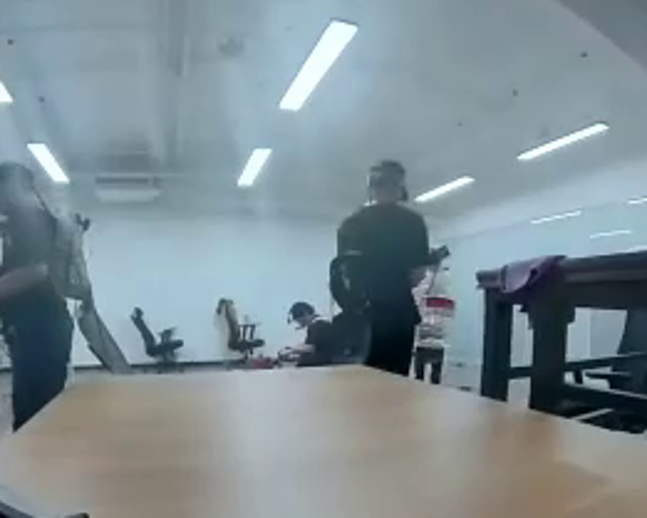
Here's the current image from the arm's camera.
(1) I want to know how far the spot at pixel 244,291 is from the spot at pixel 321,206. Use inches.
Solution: 70.1 in
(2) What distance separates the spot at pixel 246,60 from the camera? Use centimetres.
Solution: 346.7 cm
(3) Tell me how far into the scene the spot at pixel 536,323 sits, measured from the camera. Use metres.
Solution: 0.753 m
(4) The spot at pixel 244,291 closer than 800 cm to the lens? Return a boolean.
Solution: true
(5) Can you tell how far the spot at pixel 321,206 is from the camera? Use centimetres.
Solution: 597.7 cm
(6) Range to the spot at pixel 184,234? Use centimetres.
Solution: 546.5 cm
